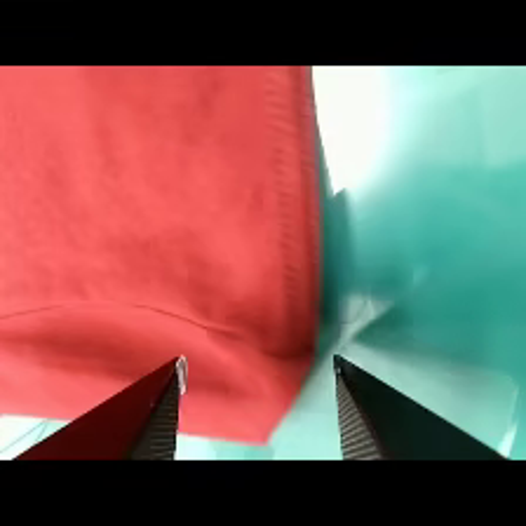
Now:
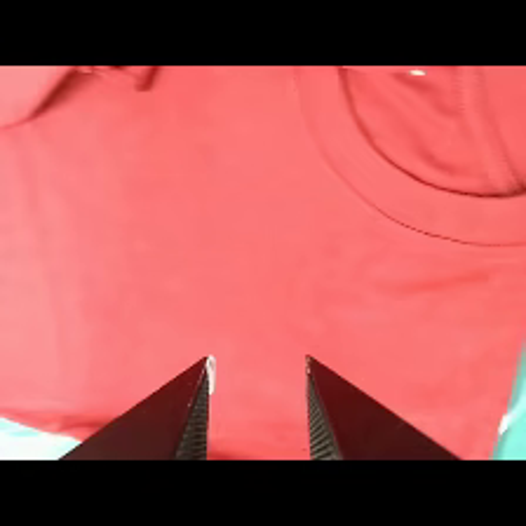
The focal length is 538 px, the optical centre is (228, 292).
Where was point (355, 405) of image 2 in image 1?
on the gripper
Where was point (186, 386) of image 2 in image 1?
on the gripper
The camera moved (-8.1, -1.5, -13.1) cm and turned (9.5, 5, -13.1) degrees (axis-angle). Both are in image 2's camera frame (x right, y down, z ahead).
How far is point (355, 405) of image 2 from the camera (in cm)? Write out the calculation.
In image 1: it moves with the camera, so can't triangulate
Estimated depth ≈ 13.2 cm
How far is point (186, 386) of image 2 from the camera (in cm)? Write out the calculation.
In image 1: it moves with the camera, so can't triangulate
Estimated depth ≈ 14.2 cm
